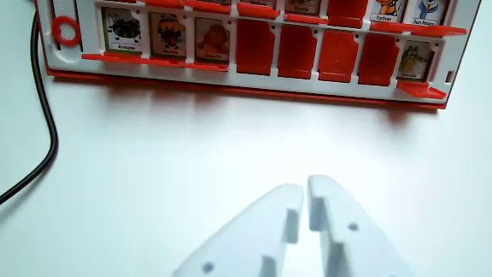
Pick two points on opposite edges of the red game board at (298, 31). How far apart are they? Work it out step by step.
Physical span ≈ 29.9 cm
Edges: (43, 31), (469, 31)
Apparent span = 469 - 43 = 426 px
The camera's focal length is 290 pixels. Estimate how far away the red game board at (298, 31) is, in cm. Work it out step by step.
Depth = focal length × physical span / apparent span = 290 × 29.9 / 426 = 20.4 cm
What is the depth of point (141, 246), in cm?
18.5
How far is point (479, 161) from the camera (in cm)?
23.7
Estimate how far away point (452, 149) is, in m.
0.239
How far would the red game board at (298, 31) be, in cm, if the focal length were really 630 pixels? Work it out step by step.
Depth = focal length × physical span / apparent span = 630 × 29.9 / 426 = 44.2 cm
